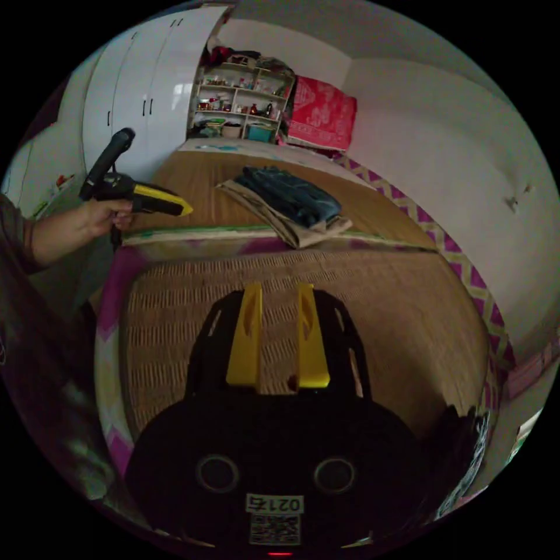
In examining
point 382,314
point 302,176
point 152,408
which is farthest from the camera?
point 302,176

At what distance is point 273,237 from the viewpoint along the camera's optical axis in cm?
56.1

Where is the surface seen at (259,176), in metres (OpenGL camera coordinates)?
(-0.086, 0.527, -0.717)

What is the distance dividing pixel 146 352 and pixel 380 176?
287.3 centimetres

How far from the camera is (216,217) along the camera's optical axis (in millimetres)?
544

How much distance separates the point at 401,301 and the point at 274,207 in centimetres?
63.3

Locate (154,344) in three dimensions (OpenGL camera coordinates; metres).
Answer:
(-0.254, -0.126, -0.275)

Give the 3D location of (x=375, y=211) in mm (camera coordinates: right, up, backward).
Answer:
(790, 577, -1121)

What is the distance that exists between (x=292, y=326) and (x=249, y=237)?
1.070 feet

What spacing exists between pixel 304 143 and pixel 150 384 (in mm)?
3169

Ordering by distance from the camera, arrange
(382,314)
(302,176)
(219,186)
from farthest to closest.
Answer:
1. (302,176)
2. (219,186)
3. (382,314)

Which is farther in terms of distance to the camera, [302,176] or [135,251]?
[302,176]

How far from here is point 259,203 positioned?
2.028 ft

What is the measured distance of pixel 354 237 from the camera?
0.715m

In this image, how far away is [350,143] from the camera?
2047 mm

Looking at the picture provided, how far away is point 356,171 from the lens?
213.3 cm

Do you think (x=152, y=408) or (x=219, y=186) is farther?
(x=219, y=186)

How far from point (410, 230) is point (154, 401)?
1949 millimetres

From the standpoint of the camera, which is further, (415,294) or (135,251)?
(415,294)

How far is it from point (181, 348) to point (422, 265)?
131.0cm

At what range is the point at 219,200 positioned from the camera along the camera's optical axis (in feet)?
2.019

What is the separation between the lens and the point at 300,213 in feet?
1.987

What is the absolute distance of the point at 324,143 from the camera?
2.090m
